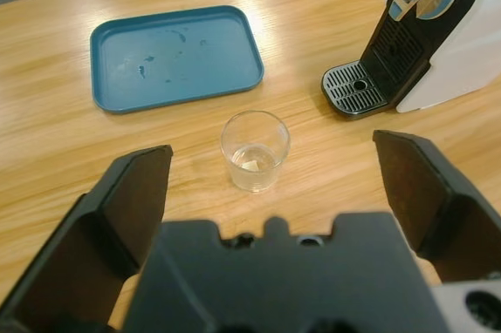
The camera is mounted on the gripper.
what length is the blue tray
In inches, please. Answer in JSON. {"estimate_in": 9.6}
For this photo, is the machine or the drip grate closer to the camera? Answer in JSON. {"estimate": "machine"}
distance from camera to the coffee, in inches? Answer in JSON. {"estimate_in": 13.5}
